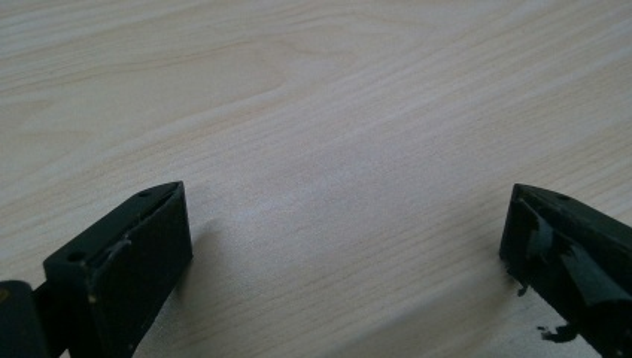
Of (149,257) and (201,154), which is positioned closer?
(149,257)

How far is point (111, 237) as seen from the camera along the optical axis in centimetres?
6.1

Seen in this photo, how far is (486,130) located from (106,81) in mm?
148

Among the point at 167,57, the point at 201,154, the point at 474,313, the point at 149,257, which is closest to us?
the point at 149,257

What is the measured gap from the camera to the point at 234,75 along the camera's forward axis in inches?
5.08

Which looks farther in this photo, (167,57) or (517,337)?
(167,57)

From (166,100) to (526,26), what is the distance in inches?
6.05

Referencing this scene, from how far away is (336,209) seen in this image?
0.105 m

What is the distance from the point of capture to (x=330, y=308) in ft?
0.302

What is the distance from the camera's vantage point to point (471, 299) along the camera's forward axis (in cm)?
9.2

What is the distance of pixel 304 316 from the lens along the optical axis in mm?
91

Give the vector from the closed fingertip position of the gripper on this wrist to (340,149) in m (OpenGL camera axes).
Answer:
(-0.001, 0.018, 0.000)

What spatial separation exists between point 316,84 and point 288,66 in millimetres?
15

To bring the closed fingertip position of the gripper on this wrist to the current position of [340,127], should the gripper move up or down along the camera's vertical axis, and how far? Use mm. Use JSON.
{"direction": "up", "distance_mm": 26}

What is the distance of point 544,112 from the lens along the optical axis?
11.9 cm

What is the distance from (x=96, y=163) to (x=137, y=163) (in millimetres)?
15

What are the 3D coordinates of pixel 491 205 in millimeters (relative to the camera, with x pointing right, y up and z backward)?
(57, -8, -104)

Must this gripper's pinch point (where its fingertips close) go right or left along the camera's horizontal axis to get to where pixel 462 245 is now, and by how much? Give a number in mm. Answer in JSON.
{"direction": "right", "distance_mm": 35}

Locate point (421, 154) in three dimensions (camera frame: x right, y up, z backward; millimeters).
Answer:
(36, 9, -113)

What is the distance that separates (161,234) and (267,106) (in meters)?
0.065

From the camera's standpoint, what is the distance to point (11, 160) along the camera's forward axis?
0.114 meters

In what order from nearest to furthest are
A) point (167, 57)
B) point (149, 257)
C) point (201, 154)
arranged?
1. point (149, 257)
2. point (201, 154)
3. point (167, 57)

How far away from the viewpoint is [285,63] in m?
0.131

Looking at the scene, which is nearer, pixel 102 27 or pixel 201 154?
pixel 201 154

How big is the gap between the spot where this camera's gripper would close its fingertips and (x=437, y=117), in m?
0.047

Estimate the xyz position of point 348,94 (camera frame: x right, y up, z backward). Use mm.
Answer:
(12, 32, -124)

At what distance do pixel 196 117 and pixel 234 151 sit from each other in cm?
2.2
